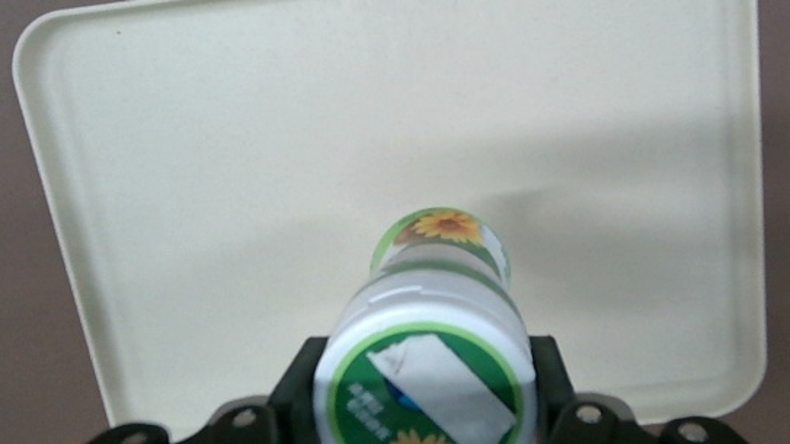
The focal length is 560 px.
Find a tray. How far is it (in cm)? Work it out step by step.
Pixel: (233, 140)
Endpoints: (63, 249), (760, 162)
Size in pixels = sqrt((760 - 63)^2 + (249 - 162)^2) = 702 px
Actual size ≈ 38.6 cm
Distance = focal length * actual size / size in pixels = 560 * 38.6 / 702 = 30.8 cm
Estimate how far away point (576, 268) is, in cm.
31.4
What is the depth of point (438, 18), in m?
0.291
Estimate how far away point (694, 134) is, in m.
0.298
